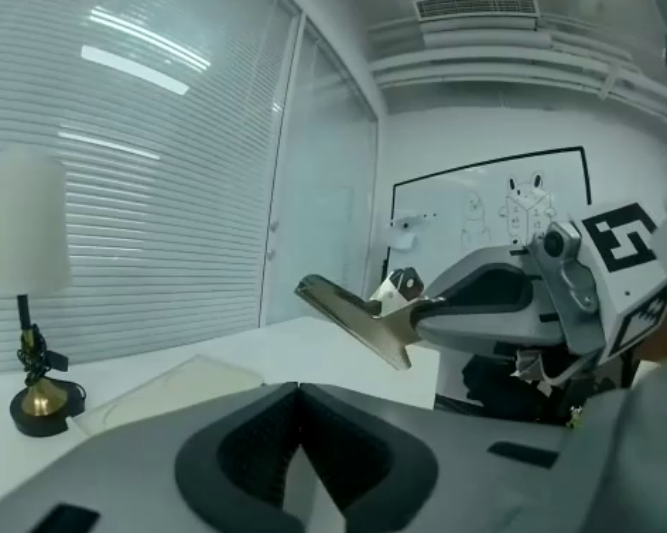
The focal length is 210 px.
(1) Estimate how far from the lens the spot at (427,103) is. Answer in a sentence.
Solution: The spot at (427,103) is at a depth of 173.9 centimeters.
(2) Estimate how far from the lens the spot at (304,325) is. Answer in a sentence.
Solution: The spot at (304,325) is at a depth of 84.9 centimeters.
(3) Estimate how far from the lens the spot at (310,143) is. Answer in a sentence.
Solution: The spot at (310,143) is at a depth of 90.0 centimeters.
(4) Estimate how far from the lens the spot at (328,330) is. Answer in a sentence.
Solution: The spot at (328,330) is at a depth of 82.8 centimeters.
